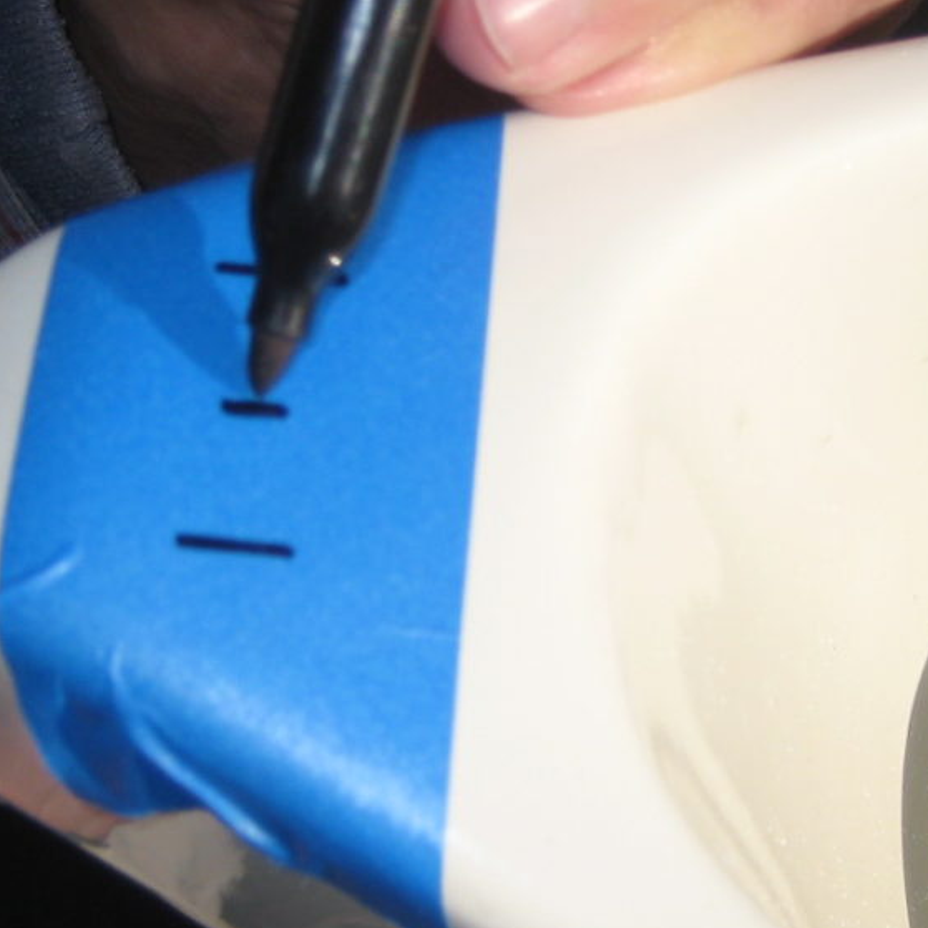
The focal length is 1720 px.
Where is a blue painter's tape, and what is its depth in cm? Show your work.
Location: (261, 530)
Edges: (246, 178), (246, 839)
Size in the image = 839 - 178 = 661 px
Real size: about 5.6 cm
Depth = focal length * real size / size in the image = 1720 * 5.6 / 661 = 14.6 cm
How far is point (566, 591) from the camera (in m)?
0.146
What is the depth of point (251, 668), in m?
0.141
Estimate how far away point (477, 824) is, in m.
0.139
